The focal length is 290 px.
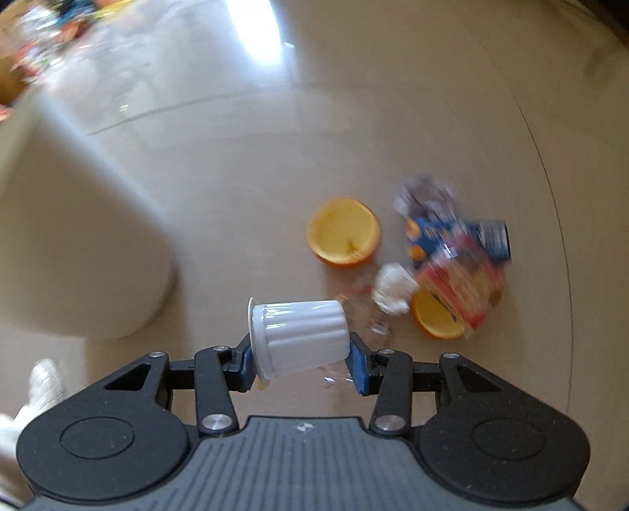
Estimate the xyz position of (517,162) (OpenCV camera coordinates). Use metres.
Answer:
(0.308, -0.153, 0.331)

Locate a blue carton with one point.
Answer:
(428, 239)

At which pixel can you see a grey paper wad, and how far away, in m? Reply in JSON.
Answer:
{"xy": [426, 192], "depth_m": 0.307}

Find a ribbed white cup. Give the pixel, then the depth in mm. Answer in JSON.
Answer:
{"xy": [301, 333], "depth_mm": 119}

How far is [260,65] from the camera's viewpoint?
45.9 cm

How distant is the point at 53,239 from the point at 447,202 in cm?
37.4

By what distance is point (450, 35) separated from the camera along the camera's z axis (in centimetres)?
43.4

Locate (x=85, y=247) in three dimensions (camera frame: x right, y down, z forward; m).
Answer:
(-0.179, -0.017, 0.194)

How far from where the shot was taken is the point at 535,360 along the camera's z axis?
25.8 centimetres

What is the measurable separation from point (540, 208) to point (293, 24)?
61.2cm

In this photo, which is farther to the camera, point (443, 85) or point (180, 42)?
point (180, 42)

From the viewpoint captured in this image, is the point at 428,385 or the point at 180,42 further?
the point at 180,42

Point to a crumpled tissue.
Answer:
(393, 288)

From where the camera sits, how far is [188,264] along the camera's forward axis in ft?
1.175

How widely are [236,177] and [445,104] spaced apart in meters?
0.337

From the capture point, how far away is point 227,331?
0.322m

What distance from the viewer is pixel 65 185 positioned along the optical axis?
0.155m

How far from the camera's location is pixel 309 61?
441 mm

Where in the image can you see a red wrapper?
[460,291]

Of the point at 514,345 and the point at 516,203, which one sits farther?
the point at 516,203

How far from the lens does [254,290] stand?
1.090ft

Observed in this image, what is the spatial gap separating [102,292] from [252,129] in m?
0.308
